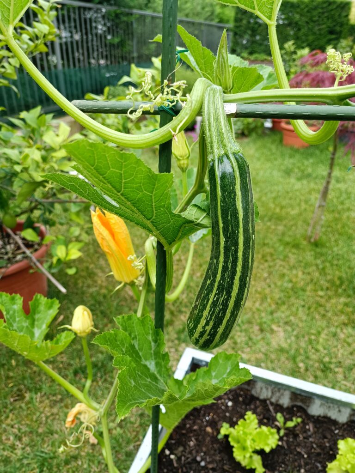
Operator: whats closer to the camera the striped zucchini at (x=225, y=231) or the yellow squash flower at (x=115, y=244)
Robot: the striped zucchini
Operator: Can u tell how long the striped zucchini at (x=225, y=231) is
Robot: 24.0 centimetres
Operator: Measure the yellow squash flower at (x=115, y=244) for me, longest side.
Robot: 10.2 centimetres
